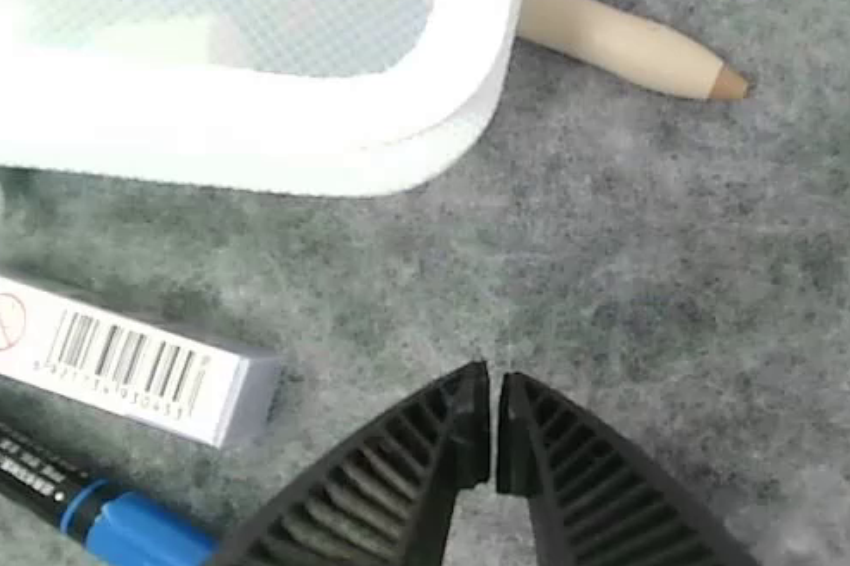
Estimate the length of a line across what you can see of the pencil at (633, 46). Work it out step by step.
Actual size ≈ 1.1 cm
Edge pixels: (621, 79), (644, 18)
Size in pixels = √((644 - 621)² + (79 - 18)²) = 65 px
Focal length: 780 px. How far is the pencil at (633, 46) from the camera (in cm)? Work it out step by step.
Distance from the camera = focal length × actual size / size in pixels = 780 × 1.1 / 65 = 13.2 cm
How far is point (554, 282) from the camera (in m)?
0.14
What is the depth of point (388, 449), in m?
0.11
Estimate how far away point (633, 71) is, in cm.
13.6
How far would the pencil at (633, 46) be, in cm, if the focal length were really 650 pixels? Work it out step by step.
Distance from the camera = focal length × actual size / size in pixels = 650 × 1.1 / 65 = 11.0 cm
